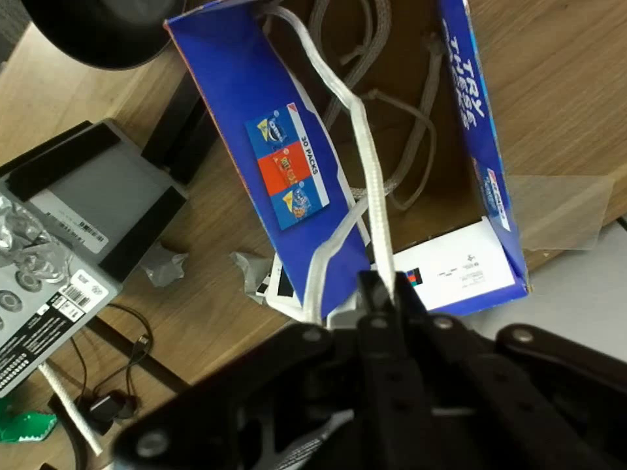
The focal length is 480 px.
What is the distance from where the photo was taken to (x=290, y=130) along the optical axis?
1.142 ft

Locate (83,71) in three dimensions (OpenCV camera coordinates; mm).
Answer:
(-262, -186, 537)

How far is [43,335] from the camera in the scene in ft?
1.49

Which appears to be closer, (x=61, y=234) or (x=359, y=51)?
(x=61, y=234)

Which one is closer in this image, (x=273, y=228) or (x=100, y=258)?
(x=273, y=228)

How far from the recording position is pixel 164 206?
53.9 centimetres

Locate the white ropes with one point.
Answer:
[369,149]

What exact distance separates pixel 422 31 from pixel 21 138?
49.1cm

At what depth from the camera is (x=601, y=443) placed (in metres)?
0.11

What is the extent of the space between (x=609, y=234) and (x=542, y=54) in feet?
0.78

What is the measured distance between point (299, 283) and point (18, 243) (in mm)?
235

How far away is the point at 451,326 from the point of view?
127 millimetres

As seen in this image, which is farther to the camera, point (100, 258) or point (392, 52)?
point (392, 52)

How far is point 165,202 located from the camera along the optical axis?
0.55 m

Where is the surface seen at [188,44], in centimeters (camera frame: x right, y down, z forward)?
(-7.7, -11.8, 29.3)

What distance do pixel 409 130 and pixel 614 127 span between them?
209mm

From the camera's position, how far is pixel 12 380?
0.49 meters

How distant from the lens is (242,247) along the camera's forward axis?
2.071 ft
